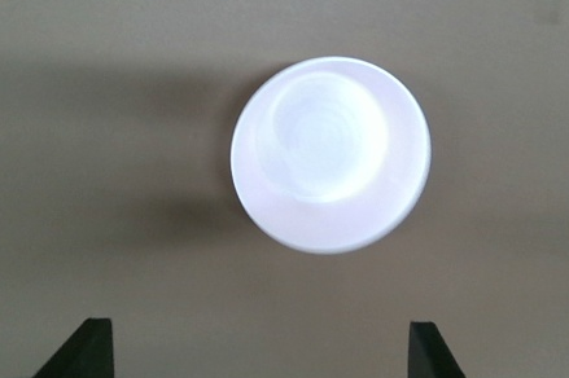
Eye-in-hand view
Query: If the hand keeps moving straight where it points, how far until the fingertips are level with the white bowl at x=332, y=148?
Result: 17.6 centimetres
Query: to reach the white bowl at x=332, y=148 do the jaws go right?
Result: yep
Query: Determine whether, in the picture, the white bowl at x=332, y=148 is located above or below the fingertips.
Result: above
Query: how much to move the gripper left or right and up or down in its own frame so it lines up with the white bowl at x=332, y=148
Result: right 3.5 centimetres / up 4.3 centimetres
